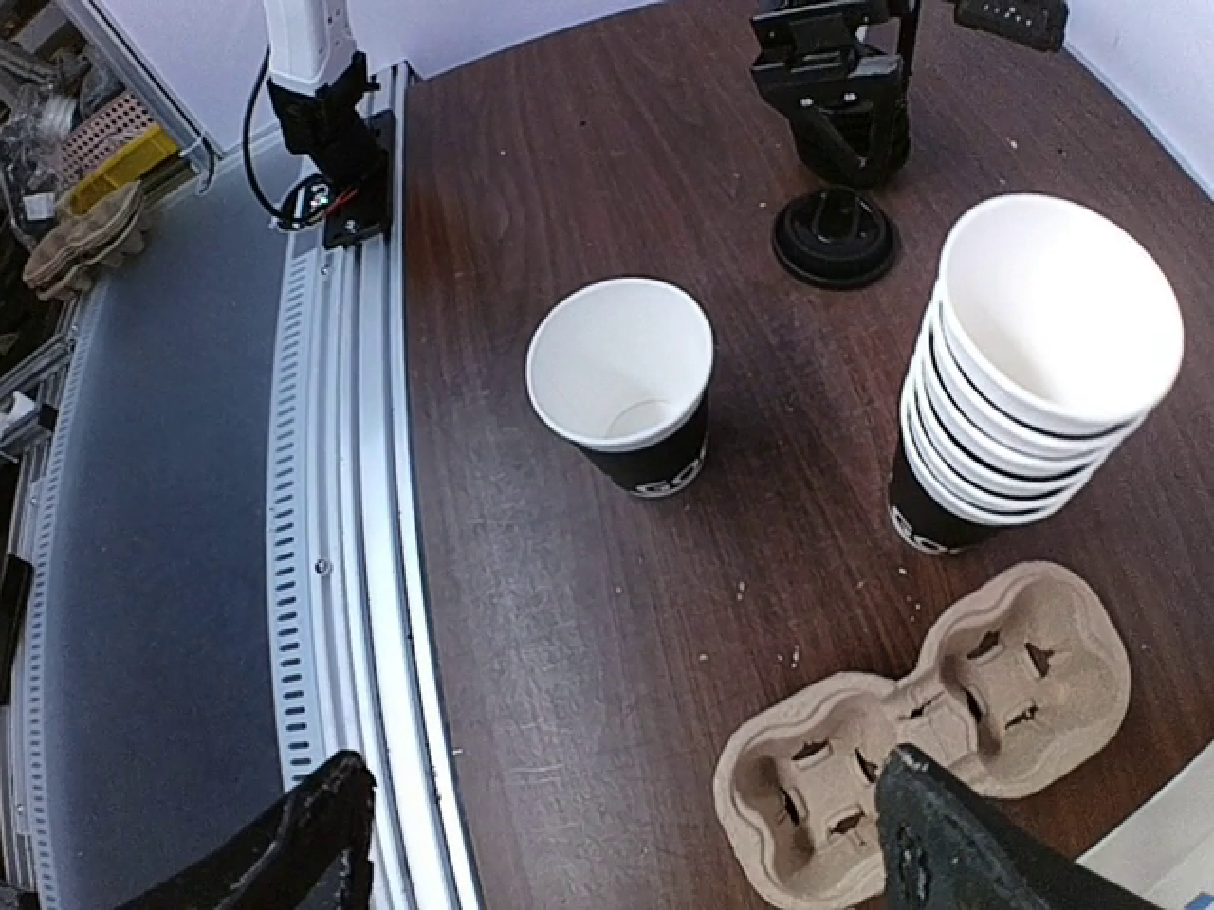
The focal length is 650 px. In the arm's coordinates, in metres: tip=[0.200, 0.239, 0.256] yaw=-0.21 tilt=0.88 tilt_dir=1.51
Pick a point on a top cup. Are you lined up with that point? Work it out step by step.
Top cup: pixel (1059, 313)
Where the gripper would land if lowered vertically: (716, 754)
Offset right in the picture ≈ 0.135 m
Offset up in the picture ≈ 0.121 m
Picture right, in the arm's axes = (cos(yaw), sin(yaw)) = (cos(-0.21), sin(-0.21)) = (0.978, -0.208)
Picture up, in the arm's axes = (-sin(yaw), cos(yaw)) = (0.208, 0.978)
Move = offset right * picture right + offset up * picture up = 0.135 * (0.978, -0.208) + 0.121 * (0.208, 0.978) = (0.157, 0.090) m
Goal = tip + move = (0.200, 0.239) + (0.157, 0.090) = (0.357, 0.329) m
Length of the move = sqrt(0.157^2 + 0.090^2) = 0.181 m
Lined up (within 0.02 m)? 0.181 >= 0.02, so no
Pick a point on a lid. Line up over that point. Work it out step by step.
Lid: pixel (831, 237)
Where the gripper would land if lowered vertically: (716, 754)
Offset right in the picture ≈ 0.106 m
Offset up in the picture ≈ 0.311 m
Picture right, in the arm's axes = (cos(yaw), sin(yaw)) = (cos(-0.21), sin(-0.21)) = (0.978, -0.208)
Picture up, in the arm's axes = (-sin(yaw), cos(yaw)) = (0.208, 0.978)
Move = offset right * picture right + offset up * picture up = 0.106 * (0.978, -0.208) + 0.311 * (0.208, 0.978) = (0.168, 0.282) m
Goal = tip + move = (0.200, 0.239) + (0.168, 0.282) = (0.368, 0.521) m
Length of the move = sqrt(0.168^2 + 0.282^2) = 0.328 m
Already lined up (within 0.02 m)? 0.328 >= 0.02, so no
